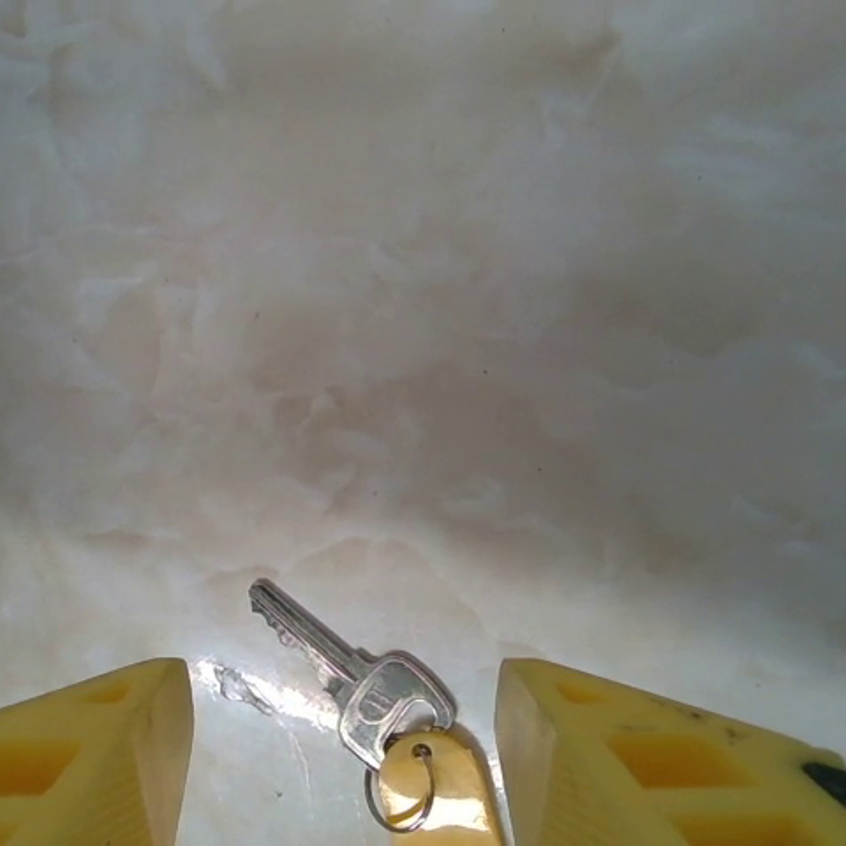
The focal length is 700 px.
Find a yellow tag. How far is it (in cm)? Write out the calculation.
Position in the image: (464, 818)
Edges: (381, 788), (489, 788)
Size in pixels = 489 - 381 = 108 px
Actual size: about 2.2 cm
Depth = focal length * actual size / size in pixels = 700 * 2.2 / 108 = 14.3 cm
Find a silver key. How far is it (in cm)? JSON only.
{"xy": [378, 691], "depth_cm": 14.9}
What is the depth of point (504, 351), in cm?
13.8
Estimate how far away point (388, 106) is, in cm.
14.7
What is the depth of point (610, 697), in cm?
7.8
